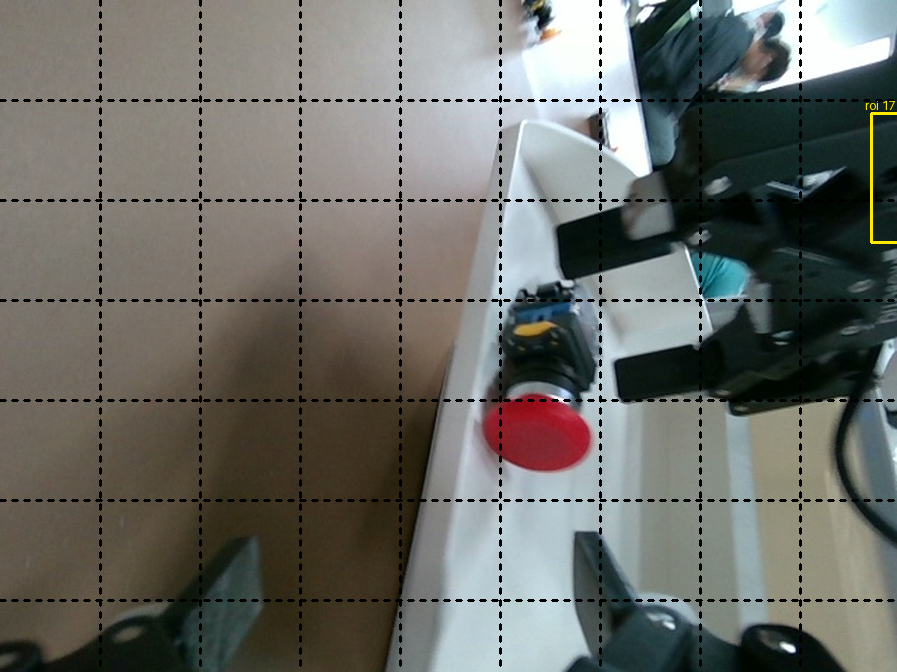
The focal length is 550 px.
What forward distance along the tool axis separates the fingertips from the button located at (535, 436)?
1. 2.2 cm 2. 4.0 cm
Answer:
2. 4.0 cm
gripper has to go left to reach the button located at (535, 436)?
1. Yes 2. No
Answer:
2. No
